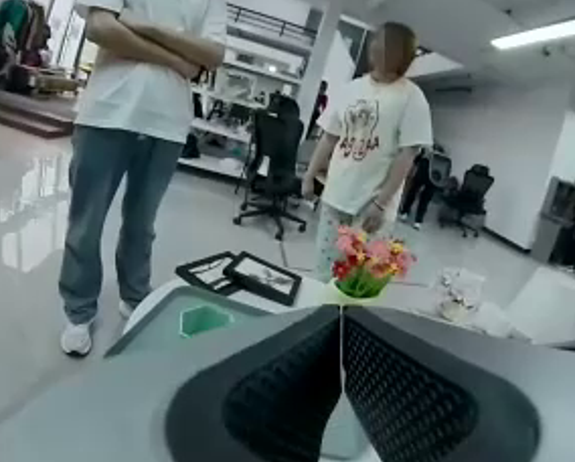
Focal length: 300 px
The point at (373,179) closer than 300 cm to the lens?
Yes
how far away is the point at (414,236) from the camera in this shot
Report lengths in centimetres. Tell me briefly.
From where the picture was taken, the point at (414,236) is about 365.2 cm away.
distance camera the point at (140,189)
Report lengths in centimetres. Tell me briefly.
Measured from the camera, the point at (140,189) is 101.4 cm away.
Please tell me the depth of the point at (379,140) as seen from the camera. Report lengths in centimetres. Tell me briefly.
The depth of the point at (379,140) is 110.1 cm.
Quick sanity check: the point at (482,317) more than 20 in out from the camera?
Yes
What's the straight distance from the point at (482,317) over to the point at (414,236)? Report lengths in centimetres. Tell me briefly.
The point at (482,317) and the point at (414,236) are 279.4 cm apart.
